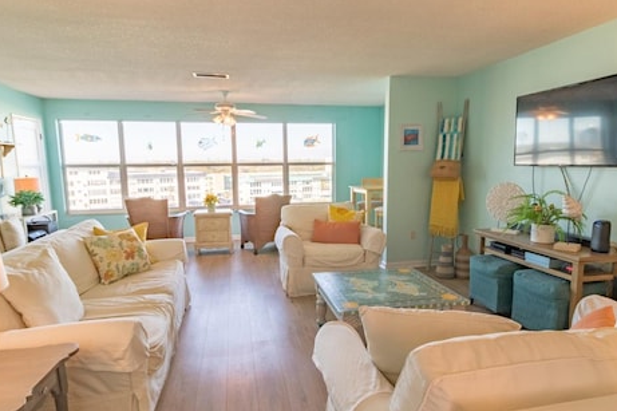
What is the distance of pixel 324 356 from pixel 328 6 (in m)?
2.05

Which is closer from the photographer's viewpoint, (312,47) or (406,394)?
(406,394)

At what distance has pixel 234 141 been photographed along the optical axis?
22.2 ft

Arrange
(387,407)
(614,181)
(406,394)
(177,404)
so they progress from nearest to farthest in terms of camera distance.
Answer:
(406,394) → (387,407) → (177,404) → (614,181)

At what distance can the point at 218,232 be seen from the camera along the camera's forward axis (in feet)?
19.0

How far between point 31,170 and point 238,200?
118 inches

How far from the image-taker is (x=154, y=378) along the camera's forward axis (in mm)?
2085

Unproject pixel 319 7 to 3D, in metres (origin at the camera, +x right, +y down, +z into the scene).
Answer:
(0.07, -1.22, 2.49)

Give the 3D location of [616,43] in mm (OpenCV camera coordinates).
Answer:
(2233, -1167, 2875)

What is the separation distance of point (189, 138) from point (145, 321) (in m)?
4.91

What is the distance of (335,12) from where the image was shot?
101 inches

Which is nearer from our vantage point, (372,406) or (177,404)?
(372,406)

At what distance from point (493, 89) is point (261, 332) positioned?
3413 mm

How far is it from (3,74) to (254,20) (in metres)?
3.28

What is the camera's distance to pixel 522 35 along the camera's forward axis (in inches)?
124

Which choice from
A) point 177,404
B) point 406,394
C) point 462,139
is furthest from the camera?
point 462,139

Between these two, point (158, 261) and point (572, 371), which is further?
point (158, 261)

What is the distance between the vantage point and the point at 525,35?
316 cm

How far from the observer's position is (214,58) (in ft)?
12.0

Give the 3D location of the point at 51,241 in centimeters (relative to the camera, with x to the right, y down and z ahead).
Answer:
(-174, 25, 267)

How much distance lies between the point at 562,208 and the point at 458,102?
2.08m

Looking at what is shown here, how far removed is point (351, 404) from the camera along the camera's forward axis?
1197 millimetres

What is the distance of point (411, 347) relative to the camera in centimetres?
126
